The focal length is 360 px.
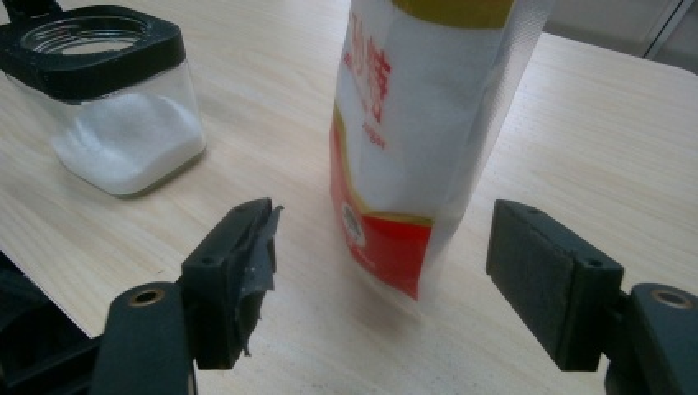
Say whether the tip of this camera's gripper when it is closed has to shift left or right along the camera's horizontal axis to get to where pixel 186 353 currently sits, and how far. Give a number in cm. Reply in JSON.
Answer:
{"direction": "left", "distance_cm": 3.3}

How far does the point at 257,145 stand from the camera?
266 mm

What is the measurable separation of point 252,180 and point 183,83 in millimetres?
72

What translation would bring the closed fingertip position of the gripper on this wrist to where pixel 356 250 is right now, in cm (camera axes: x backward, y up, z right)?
(-6.6, -1.8, -0.5)

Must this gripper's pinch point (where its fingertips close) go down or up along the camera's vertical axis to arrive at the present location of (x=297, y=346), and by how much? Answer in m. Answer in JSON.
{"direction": "down", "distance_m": 0.058}

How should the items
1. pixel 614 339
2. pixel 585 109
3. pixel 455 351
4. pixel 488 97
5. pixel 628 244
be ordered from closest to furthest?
1. pixel 614 339
2. pixel 488 97
3. pixel 455 351
4. pixel 628 244
5. pixel 585 109

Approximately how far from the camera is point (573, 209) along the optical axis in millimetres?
236

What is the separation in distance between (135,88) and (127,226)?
79 millimetres

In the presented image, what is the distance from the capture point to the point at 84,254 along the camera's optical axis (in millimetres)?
194

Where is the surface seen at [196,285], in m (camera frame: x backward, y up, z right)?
(-0.068, -0.017, -0.029)

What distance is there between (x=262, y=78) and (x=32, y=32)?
176mm

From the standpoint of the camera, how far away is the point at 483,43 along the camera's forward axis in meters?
0.082

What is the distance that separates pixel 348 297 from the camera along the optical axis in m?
0.179

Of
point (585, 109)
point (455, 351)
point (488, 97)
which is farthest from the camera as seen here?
point (585, 109)

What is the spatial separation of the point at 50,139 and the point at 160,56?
0.139 m

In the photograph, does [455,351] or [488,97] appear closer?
[488,97]

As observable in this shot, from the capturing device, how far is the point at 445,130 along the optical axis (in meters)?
0.104

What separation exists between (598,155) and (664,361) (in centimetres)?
27.5

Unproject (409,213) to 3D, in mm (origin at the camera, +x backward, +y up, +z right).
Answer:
(-134, -5, 23)

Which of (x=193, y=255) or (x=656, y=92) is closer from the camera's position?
(x=193, y=255)

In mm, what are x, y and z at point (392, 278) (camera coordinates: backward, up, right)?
(-173, -39, 22)

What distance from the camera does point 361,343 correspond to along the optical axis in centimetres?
16.2

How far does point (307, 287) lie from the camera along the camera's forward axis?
18.3 cm

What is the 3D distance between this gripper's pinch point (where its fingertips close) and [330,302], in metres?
0.079

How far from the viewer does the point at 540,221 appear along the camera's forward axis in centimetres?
8.4

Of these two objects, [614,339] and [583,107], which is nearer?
[614,339]
